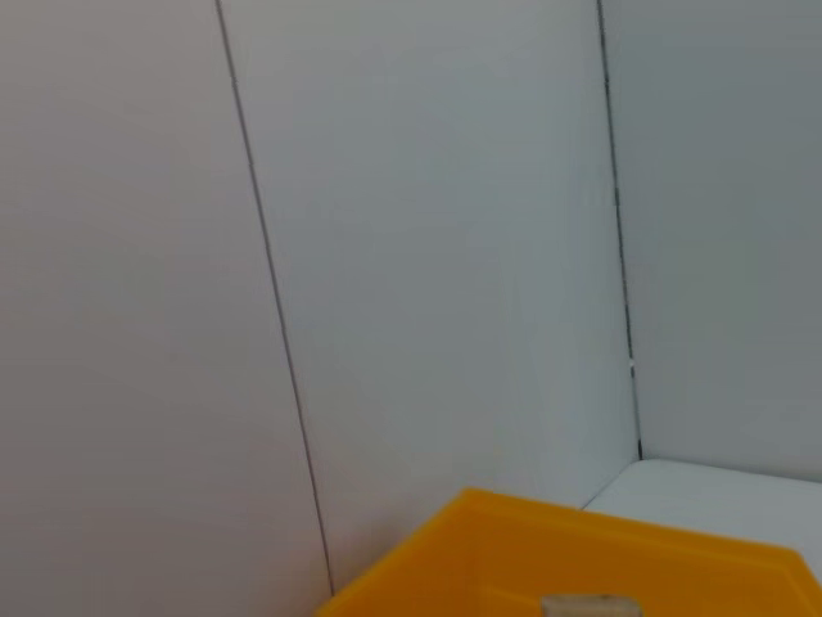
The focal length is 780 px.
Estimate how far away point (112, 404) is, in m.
0.349
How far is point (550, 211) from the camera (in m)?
0.620
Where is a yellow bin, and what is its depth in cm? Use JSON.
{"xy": [564, 546], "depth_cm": 43.4}
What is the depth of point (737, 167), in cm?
64.1
